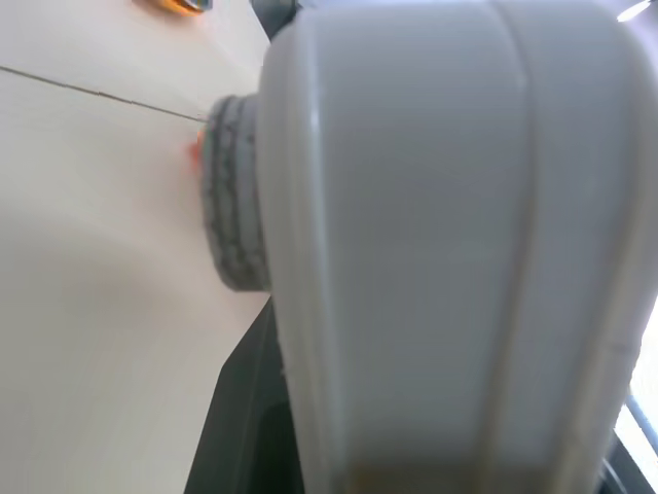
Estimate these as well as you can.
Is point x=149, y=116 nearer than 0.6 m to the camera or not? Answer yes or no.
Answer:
yes
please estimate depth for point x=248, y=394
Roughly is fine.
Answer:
0.06 m
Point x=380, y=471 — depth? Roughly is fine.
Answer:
0.06 m
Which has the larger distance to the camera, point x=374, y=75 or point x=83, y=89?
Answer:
point x=83, y=89
